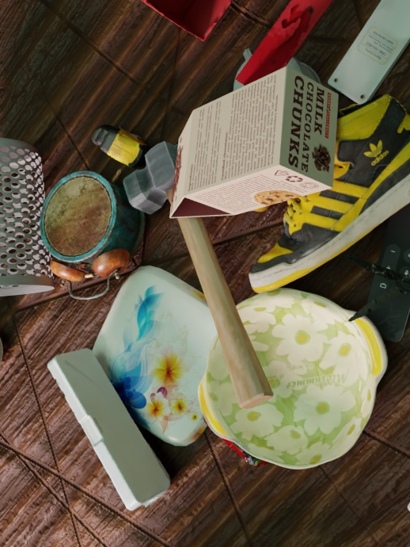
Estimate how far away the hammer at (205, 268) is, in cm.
79.9
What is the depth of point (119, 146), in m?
0.868
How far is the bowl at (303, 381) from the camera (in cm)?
78.8
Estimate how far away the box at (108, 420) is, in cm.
87.1
